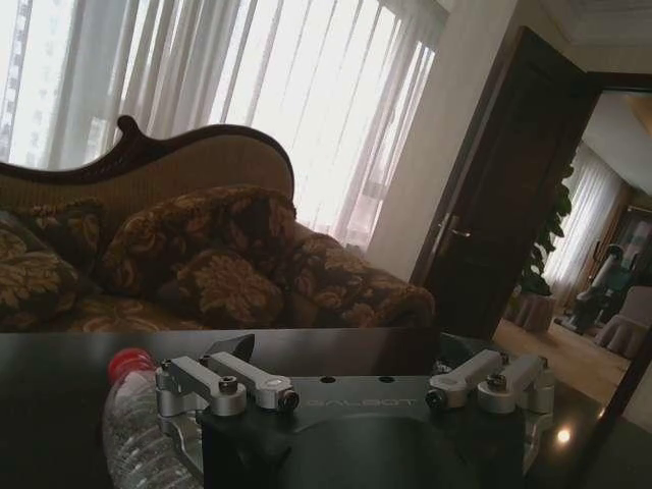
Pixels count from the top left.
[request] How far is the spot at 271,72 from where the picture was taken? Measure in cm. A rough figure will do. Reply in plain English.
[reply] The distance from the camera to the spot at 271,72 is 232 centimetres.
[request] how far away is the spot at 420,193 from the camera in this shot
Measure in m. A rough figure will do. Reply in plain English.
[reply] The camera sees the spot at 420,193 at a depth of 2.38 metres.
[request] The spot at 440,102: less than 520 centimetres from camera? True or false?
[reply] True
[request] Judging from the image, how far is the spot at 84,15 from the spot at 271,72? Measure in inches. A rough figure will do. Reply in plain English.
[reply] Measured point to point, the spot at 84,15 and the spot at 271,72 are 37 inches apart.
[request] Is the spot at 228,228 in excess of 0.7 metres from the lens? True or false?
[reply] True
